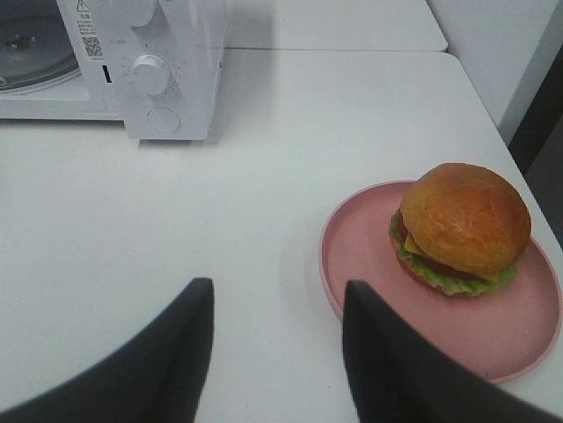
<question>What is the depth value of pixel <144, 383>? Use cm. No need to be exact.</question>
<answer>7</answer>
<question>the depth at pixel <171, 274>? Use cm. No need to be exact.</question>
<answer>41</answer>
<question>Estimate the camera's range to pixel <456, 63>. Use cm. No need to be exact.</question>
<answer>67</answer>
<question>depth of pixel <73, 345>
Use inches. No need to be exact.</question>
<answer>14</answer>
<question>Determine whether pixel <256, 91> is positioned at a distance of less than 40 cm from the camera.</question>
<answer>No.</answer>
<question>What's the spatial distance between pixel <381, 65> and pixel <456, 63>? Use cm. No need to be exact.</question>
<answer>11</answer>
